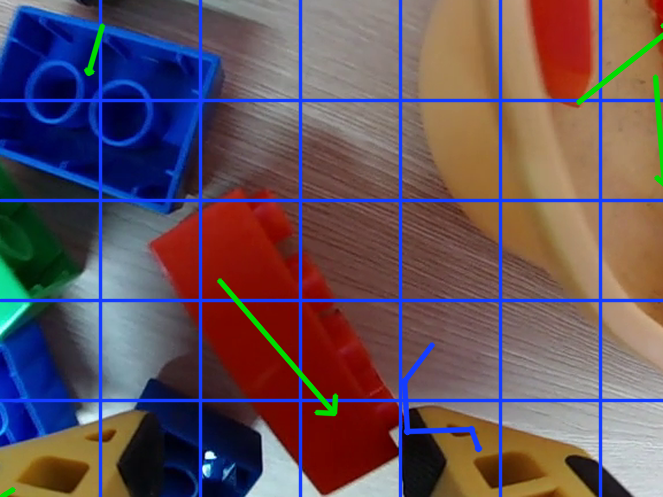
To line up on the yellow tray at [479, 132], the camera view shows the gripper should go up.
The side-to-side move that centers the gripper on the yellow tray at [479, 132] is 1.1 in to the right.
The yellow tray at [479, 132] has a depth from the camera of 2.6 in.
